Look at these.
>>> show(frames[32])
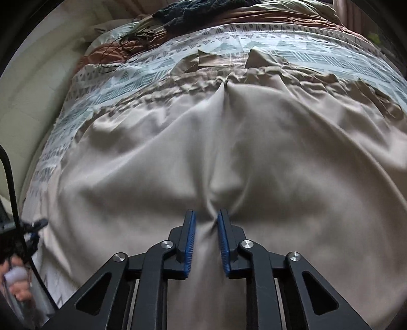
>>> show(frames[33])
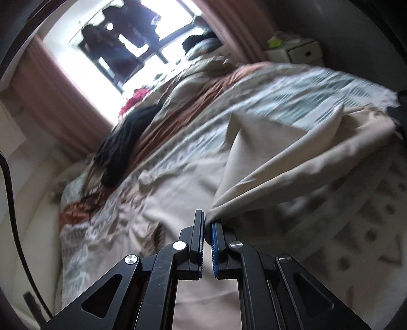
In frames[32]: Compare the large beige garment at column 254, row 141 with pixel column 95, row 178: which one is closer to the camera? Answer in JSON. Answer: {"value": "large beige garment at column 254, row 141"}
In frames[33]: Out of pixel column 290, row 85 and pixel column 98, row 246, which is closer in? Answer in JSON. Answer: {"value": "pixel column 290, row 85"}
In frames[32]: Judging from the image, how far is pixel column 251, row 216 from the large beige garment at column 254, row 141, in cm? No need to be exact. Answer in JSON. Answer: {"value_cm": 6}
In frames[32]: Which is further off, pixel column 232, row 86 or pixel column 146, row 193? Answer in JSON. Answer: {"value": "pixel column 232, row 86"}
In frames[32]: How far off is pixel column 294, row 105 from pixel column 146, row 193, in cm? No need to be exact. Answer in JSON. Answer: {"value_cm": 15}
